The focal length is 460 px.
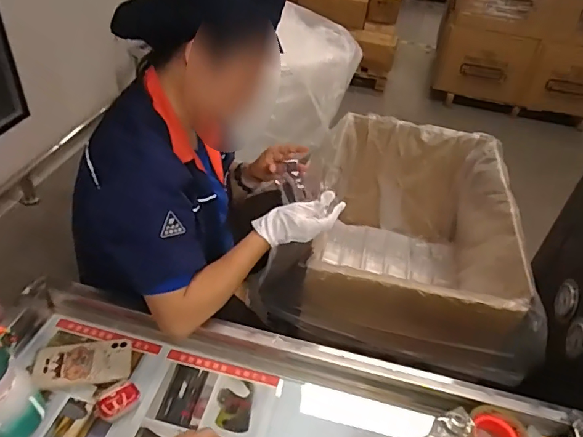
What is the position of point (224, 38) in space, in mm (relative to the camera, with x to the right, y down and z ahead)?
(-107, -288, 729)

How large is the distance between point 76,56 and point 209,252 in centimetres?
150.5

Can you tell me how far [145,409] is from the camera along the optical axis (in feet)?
2.39

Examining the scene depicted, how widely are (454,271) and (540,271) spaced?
0.35 m

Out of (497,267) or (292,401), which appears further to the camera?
(497,267)

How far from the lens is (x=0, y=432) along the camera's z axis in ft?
2.11

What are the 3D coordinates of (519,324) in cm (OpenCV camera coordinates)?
(41.1, 19.1, 82.1)

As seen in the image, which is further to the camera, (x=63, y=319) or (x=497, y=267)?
(x=497, y=267)

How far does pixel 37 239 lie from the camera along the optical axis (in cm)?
204.9

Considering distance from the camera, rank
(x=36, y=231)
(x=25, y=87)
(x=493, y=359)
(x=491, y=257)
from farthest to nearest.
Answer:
(x=36, y=231)
(x=25, y=87)
(x=491, y=257)
(x=493, y=359)

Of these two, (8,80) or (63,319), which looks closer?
(63,319)

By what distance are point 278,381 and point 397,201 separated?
28.54 inches

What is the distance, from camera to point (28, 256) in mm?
2042

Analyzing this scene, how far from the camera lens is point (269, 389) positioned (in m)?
0.77

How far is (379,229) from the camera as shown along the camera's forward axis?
1422 mm

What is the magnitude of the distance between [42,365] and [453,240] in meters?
1.16

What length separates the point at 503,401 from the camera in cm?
73.2

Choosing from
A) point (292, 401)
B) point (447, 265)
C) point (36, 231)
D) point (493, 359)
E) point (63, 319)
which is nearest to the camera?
point (292, 401)

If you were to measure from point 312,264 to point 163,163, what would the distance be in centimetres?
32.0

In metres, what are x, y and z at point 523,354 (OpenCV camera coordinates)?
(0.449, 0.264, 0.884)

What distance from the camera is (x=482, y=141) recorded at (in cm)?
124.0

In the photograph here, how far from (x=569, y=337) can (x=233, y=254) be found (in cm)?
62.9

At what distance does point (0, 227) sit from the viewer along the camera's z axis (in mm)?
1897
